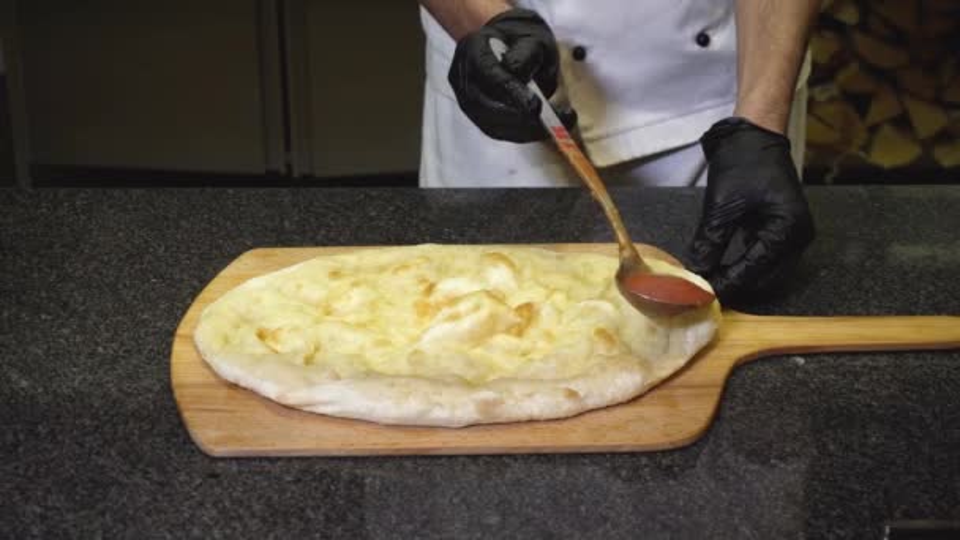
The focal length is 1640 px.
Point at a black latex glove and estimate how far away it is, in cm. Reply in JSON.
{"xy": [749, 210], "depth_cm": 143.4}
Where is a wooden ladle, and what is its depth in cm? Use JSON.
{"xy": [632, 262], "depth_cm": 135.2}
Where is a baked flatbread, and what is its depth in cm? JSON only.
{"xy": [446, 335], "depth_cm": 128.8}
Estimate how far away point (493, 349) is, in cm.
128.3
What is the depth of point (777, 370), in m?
1.317
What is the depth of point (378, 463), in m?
1.182
